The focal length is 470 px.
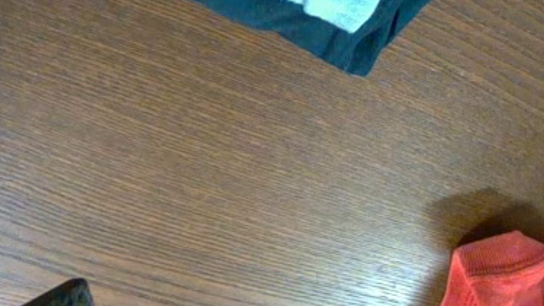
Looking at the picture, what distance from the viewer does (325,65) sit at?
21.8 centimetres

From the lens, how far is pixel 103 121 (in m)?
0.22

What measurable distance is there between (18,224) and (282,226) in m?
0.12

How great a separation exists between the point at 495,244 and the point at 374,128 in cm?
9.3

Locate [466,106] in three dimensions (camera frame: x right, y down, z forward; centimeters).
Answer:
(9.9, -2.3, 22.9)

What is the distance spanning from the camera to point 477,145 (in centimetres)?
23.6

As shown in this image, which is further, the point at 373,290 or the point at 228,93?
the point at 373,290

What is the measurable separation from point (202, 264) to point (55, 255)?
6.9 cm

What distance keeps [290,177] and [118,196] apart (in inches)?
3.23

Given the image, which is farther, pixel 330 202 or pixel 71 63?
pixel 330 202

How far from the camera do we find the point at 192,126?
8.82 inches

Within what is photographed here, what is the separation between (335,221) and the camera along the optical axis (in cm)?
24.6

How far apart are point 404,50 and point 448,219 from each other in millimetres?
98

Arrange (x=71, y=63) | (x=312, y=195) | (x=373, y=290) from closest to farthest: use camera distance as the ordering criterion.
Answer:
(x=71, y=63) < (x=312, y=195) < (x=373, y=290)

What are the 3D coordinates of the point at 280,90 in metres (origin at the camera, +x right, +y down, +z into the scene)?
(0.005, -0.029, 0.221)

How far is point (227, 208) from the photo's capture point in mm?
239

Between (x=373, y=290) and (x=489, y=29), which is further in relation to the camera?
(x=373, y=290)

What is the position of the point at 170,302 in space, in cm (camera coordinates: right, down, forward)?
(-5.2, 7.7, 25.5)

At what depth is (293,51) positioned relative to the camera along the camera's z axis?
21.5 centimetres

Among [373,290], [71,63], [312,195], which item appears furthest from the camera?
[373,290]

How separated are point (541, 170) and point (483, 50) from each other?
7.9cm

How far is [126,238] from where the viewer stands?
24.1 cm

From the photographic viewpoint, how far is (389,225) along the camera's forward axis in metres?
0.25
